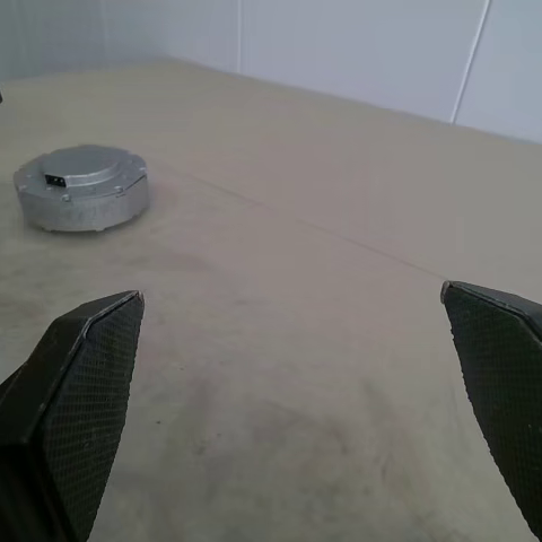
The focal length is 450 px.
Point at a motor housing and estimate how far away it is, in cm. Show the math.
Pixel: (80, 186)
Edge pixels: (17, 195), (147, 182)
Size in pixels = sqrt((147 - 17)^2 + (195 - 182)^2) = 131 px
Actual size ≈ 8.7 cm
Distance = focal length * actual size / size in pixels = 450 * 8.7 / 131 = 29.9 cm
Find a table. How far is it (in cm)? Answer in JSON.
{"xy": [350, 338], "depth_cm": 23.5}
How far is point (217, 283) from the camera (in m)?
0.27
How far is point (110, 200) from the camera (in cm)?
30.2
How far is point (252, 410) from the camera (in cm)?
19.6
